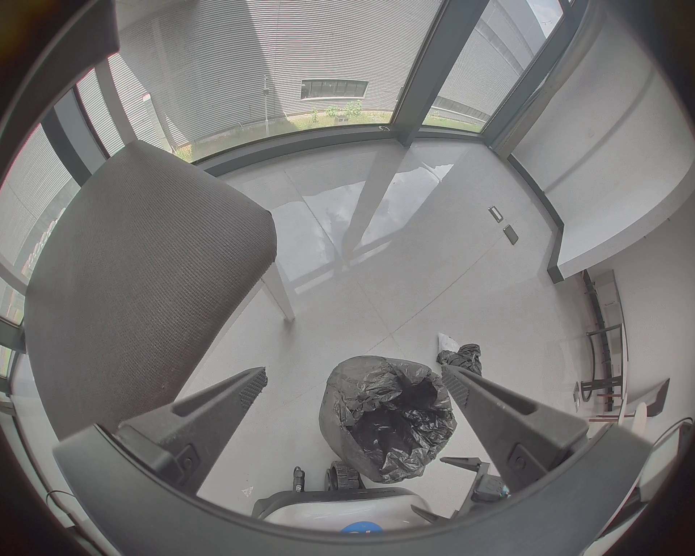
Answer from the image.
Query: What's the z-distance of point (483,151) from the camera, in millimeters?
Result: 1423 mm
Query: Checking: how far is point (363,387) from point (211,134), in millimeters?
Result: 968 mm
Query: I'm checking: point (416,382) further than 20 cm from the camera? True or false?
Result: true
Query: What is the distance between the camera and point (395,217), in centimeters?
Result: 75.8 cm
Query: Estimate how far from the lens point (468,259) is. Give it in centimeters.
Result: 77.8 cm
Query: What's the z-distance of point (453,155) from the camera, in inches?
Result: 45.0 in
